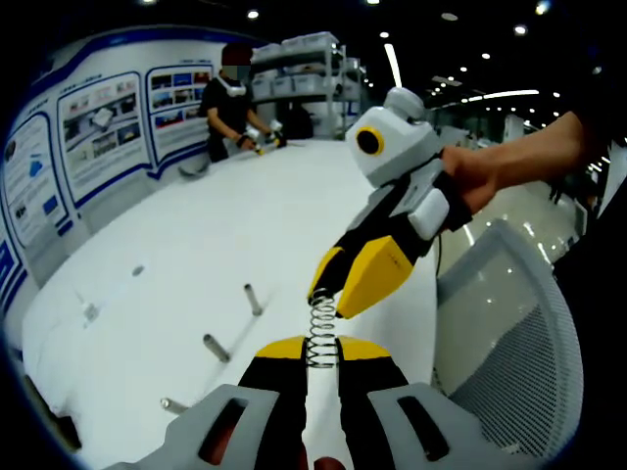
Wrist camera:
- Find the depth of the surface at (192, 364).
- About 20.6 cm.
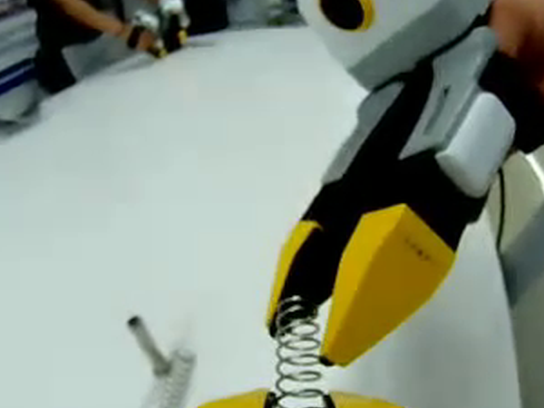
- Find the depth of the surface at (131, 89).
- About 96.0 cm.
